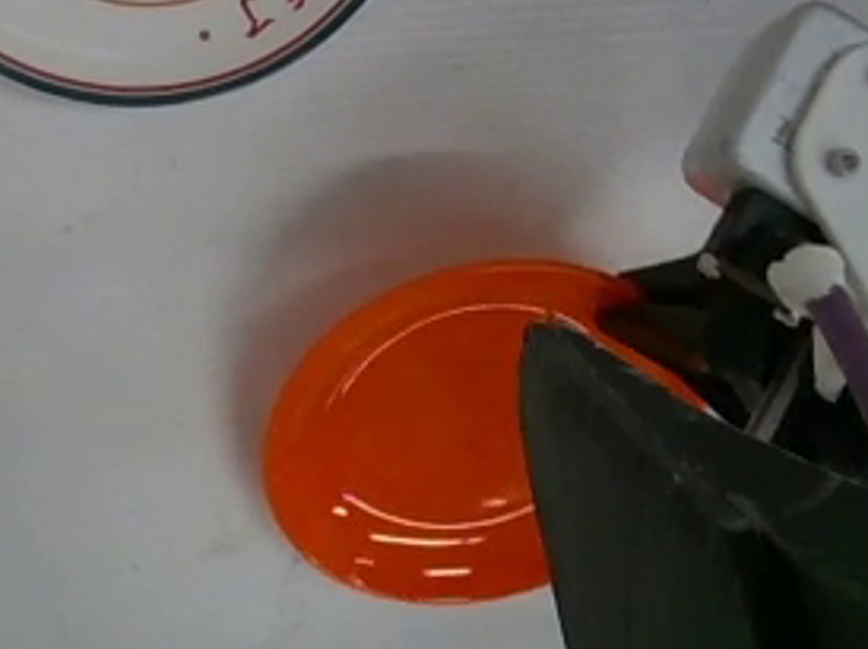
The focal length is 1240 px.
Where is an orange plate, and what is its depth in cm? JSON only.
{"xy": [397, 466], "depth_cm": 43.5}
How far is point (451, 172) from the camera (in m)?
0.42
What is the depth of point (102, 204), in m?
0.40
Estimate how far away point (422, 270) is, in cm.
42.4
